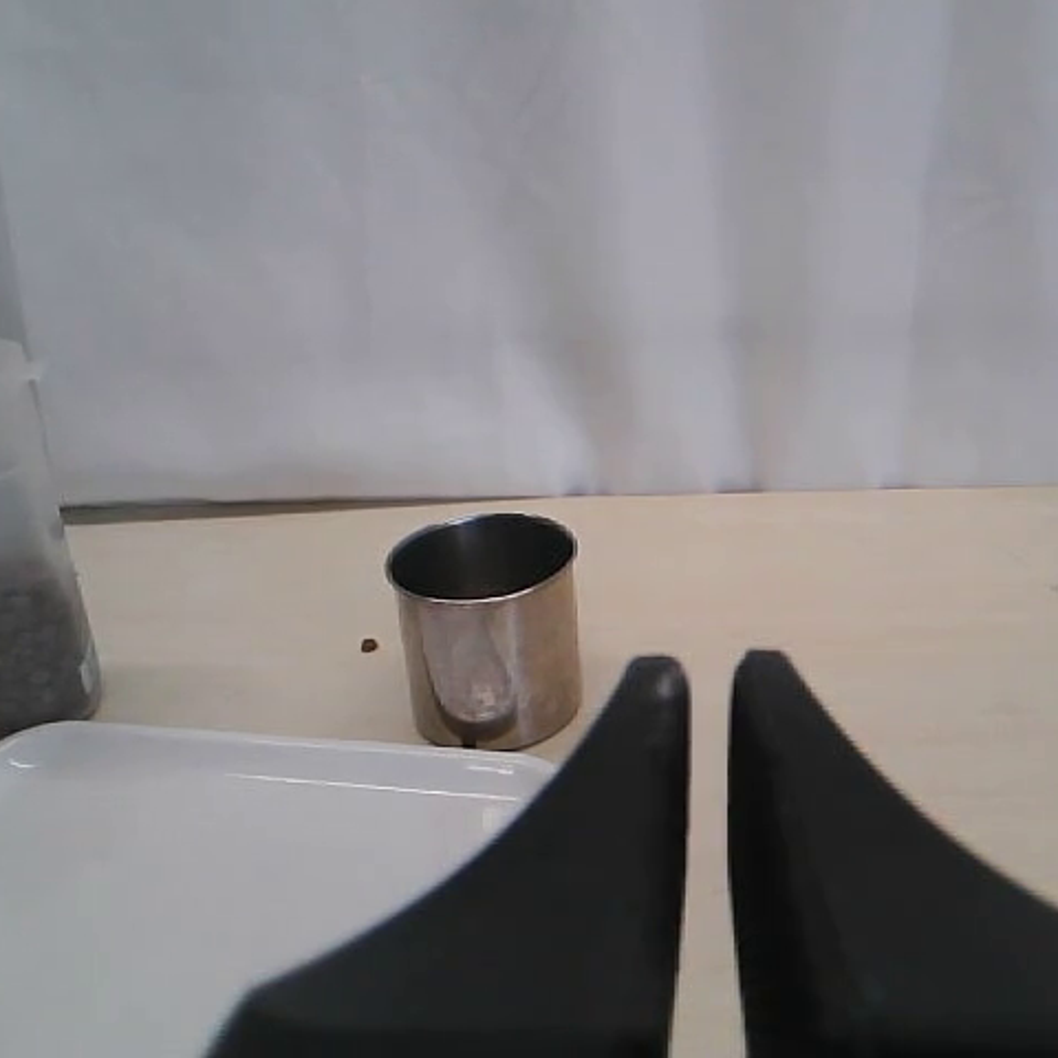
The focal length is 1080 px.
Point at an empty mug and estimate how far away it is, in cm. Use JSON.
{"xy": [481, 629], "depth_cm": 45.9}
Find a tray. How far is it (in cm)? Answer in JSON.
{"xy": [192, 884], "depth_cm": 41.5}
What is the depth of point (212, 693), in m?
0.537
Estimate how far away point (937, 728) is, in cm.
49.4
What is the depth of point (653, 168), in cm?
64.7
